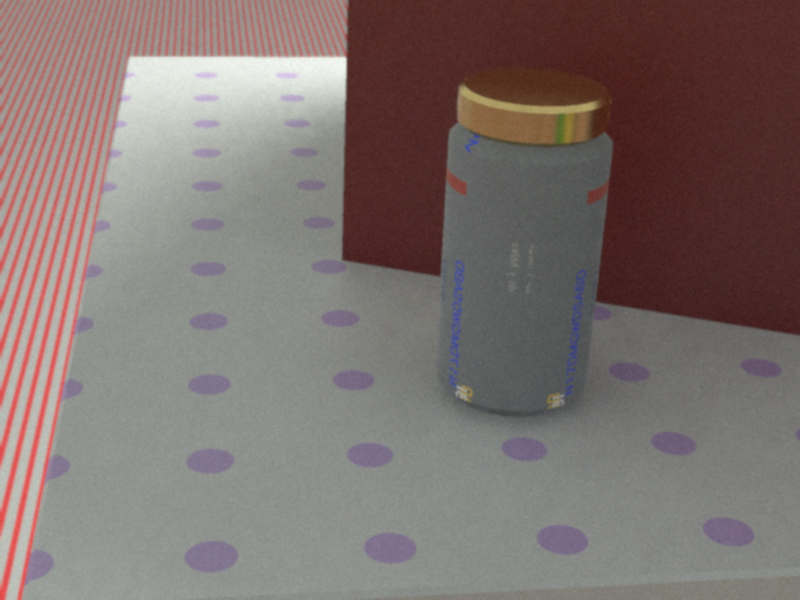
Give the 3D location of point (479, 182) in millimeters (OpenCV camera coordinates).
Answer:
(29, -43, 480)

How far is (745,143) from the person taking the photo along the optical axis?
57.0cm

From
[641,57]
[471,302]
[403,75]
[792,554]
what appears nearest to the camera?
[792,554]

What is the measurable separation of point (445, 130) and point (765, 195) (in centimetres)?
14.6

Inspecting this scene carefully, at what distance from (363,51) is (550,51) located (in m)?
0.087

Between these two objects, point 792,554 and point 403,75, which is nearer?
point 792,554

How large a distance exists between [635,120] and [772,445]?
0.521ft

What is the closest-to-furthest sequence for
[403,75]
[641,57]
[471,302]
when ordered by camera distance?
[471,302]
[641,57]
[403,75]

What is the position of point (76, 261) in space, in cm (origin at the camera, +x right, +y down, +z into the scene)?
(-53.6, -6.4, 218.7)

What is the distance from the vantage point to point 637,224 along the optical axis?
600 mm

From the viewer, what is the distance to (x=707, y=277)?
0.599m

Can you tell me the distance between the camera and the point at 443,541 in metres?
0.441

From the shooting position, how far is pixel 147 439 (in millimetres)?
493

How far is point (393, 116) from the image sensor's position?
616 millimetres

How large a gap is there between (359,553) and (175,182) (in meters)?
0.366

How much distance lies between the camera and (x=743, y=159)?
22.56 inches

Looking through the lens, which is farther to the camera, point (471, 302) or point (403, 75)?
point (403, 75)

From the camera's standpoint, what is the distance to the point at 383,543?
43.9cm

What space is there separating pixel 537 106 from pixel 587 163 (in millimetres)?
29

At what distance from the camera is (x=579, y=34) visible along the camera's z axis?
0.574 metres

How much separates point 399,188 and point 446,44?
0.243ft

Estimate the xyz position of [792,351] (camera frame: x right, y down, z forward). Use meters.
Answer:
(0.173, 0.023, 0.582)

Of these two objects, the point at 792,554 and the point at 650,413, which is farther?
the point at 650,413
